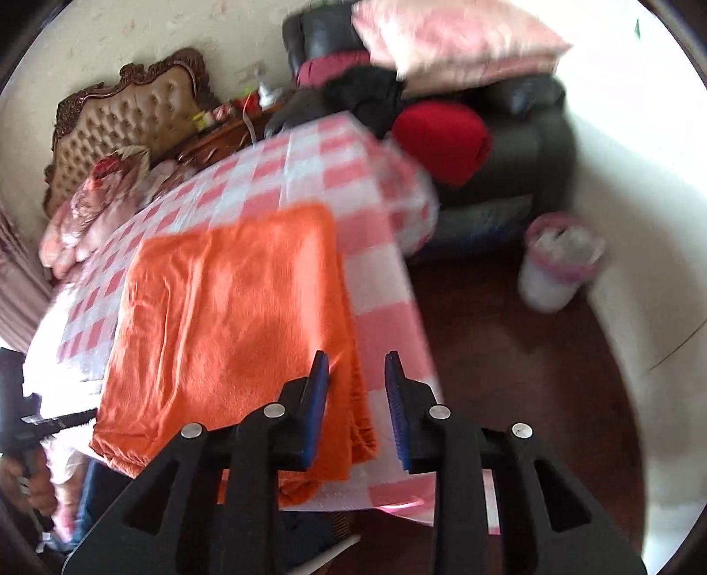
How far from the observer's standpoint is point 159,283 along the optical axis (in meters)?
0.225

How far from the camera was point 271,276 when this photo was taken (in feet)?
0.619

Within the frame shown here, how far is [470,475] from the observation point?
0.051 meters

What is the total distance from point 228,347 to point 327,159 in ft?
0.909

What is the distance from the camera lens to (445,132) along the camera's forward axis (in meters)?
0.470

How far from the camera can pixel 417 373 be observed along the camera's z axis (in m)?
0.150

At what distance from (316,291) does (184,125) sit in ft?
5.227

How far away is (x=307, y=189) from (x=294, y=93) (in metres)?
0.978

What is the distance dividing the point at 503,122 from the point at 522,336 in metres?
0.597

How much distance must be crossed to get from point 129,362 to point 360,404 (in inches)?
8.56

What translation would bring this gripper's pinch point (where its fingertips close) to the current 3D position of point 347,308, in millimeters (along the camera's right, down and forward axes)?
(-6, -28, 31)

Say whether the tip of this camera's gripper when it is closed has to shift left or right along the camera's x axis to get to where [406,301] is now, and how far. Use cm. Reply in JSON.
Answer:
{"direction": "right", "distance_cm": 3.3}

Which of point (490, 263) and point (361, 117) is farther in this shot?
point (490, 263)

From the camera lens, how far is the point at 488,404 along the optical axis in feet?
2.012

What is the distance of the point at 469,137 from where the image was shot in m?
0.467

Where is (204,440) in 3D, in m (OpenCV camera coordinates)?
(-0.043, 0.041, 0.061)

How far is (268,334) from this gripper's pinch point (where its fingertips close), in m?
0.066

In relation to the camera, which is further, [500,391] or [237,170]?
[500,391]

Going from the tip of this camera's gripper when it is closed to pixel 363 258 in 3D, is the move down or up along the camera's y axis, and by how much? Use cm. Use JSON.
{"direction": "up", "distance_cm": 6.4}

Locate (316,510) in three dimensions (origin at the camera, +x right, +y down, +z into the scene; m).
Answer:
(-0.022, 0.120, 0.117)

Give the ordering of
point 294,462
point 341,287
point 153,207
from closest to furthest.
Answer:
point 294,462 → point 341,287 → point 153,207

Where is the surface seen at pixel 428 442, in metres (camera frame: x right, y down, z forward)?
(0.021, 0.042, 0.068)

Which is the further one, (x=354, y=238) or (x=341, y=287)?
(x=354, y=238)

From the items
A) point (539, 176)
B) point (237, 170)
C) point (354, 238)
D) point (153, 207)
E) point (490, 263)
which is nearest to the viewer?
point (354, 238)

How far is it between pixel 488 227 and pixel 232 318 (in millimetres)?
743

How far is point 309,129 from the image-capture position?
0.443 m

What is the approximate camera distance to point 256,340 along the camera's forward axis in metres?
0.163
